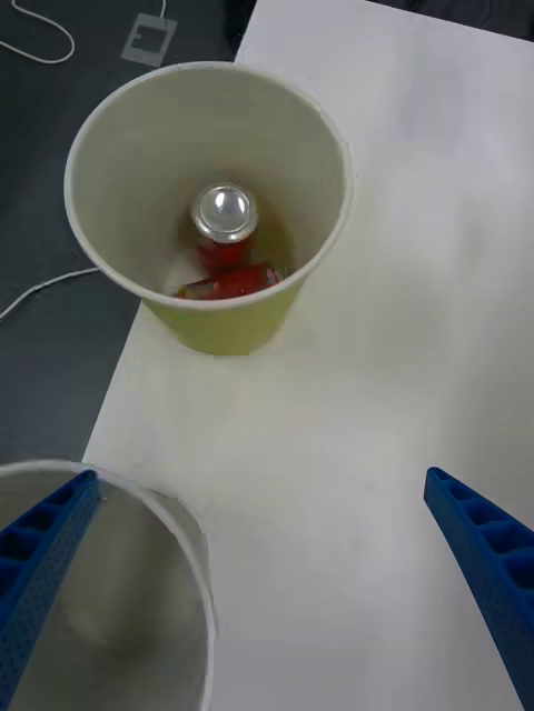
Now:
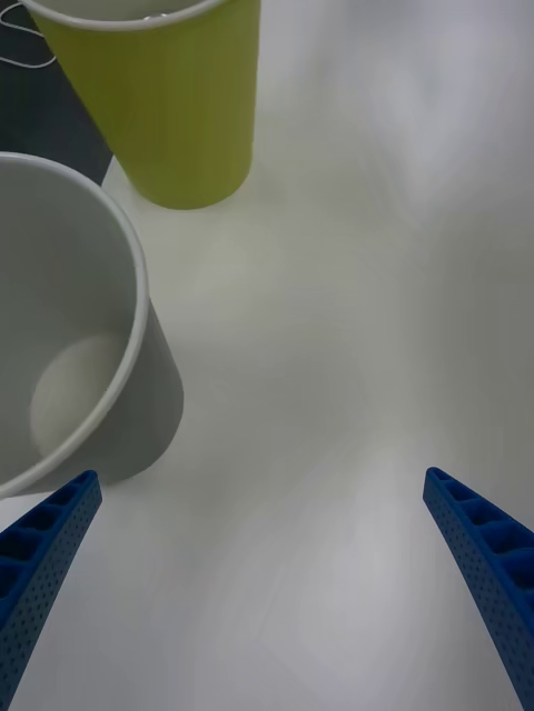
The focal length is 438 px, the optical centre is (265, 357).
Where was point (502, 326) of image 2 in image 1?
[517, 513]
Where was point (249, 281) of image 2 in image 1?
[279, 446]
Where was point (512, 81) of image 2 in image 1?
out of view
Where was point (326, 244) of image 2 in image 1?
[356, 411]
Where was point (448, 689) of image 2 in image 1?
out of view
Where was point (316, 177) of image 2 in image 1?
[352, 332]
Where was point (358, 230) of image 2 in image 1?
[389, 397]
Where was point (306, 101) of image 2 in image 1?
[347, 241]
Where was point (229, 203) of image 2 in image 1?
[264, 354]
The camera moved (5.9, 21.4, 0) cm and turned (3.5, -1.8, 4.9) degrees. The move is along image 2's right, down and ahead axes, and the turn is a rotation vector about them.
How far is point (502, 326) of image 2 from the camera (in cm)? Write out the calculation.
Same point in image 1: (517, 513)
Lens distortion: small
With the camera's turn undone = (517, 513) rotated by (-3.5, 1.8, -4.9) degrees = (556, 523)
Parallax in y = 523 - 326 = 197 px
Pixels from centre = 523 - 357 = 166 px
Depth = (focal length * move down - pixels from centre * move ahead) / parallax = (438 * 21.4 - 166 * 0) / 197 = (9373.2 - 0) / 197 = 9373.2 / 197 = 47.6 cm
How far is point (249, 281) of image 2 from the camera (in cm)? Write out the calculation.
Same point in image 1: (279, 446)
Lens distortion: small
With the camera's turn undone = (279, 446) rotated by (-3.5, 1.8, -4.9) degrees = (302, 472)
Parallax in y = 472 - 281 = 191 px
Pixels from centre = 472 - 357 = 115 px
Depth = (focal length * move down - pixels from centre * move ahead) / parallax = (438 * 21.4 - 115 * 0) / 191 = (9373.2 - 0) / 191 = 9373.2 / 191 = 49.1 cm
